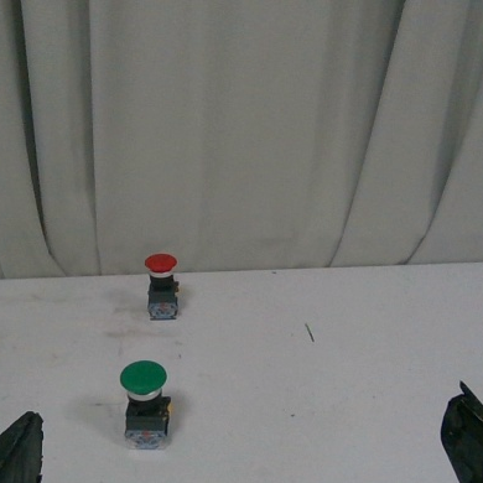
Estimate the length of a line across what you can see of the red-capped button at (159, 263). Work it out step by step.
True size ≈ 3.6 cm
Edges: (145, 263), (176, 263)
Size in pixels = 176 - 145 = 31 px
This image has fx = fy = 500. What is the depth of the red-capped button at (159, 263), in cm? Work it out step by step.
Distance = focal length * true size / size in pixels = 500 * 3.6 / 31 = 58.1 cm
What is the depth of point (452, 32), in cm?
53.1
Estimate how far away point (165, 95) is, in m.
0.559
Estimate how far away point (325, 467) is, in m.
0.409
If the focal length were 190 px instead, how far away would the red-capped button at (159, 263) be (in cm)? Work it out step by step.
Distance = focal length * true size / size in pixels = 190 * 3.6 / 31 = 22.1 cm
